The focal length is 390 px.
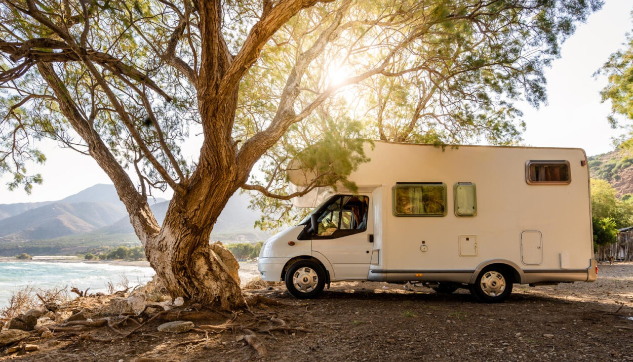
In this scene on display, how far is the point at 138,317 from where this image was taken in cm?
543

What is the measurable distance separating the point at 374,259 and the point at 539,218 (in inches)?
120

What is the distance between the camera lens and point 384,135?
1291 cm

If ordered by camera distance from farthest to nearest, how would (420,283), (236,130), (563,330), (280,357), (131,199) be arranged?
1. (236,130)
2. (420,283)
3. (131,199)
4. (563,330)
5. (280,357)

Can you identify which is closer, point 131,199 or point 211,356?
point 211,356

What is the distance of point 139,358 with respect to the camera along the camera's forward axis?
12.7ft

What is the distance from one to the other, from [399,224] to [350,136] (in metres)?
1.94

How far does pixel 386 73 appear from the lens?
875cm

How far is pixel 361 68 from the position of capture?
1175 centimetres

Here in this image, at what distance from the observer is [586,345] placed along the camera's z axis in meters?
4.37

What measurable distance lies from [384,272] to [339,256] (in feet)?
2.89

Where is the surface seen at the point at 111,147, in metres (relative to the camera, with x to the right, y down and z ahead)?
(-4.21, -0.68, 8.07)

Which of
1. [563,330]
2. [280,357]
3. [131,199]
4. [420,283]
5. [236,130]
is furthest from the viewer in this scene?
[236,130]

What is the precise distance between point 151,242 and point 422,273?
4.64 m

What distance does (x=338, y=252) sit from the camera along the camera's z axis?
24.4 ft

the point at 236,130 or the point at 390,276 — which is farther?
the point at 236,130

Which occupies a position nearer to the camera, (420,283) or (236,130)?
(420,283)

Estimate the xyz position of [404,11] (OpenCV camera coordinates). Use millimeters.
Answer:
(1892, -3622, 8438)

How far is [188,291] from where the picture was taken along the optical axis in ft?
20.0

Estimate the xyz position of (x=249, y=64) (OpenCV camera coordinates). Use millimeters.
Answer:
(-879, -1532, 5160)

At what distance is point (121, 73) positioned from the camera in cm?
661

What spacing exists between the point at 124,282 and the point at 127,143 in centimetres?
457

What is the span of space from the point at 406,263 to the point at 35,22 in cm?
736
